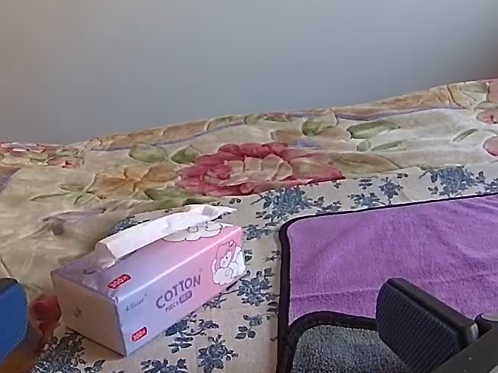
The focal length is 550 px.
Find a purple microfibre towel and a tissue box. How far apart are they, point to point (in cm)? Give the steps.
Purple microfibre towel: at (477, 252), depth ~ 46.8 cm
Tissue box: at (120, 306), depth ~ 39.3 cm
Difference across the image ~ 32.4 cm
Depth difference = 46.8 - 39.3 = 7.5 cm
Total distance = sqrt(difference across the image**2 + depth difference**2) = sqrt(32.4**2 + 7.5**2) = 33.3 cm
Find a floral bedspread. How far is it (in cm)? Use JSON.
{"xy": [15, 210], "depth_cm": 79.2}
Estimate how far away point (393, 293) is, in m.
0.126
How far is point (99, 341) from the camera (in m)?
0.423
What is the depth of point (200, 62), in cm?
186.2
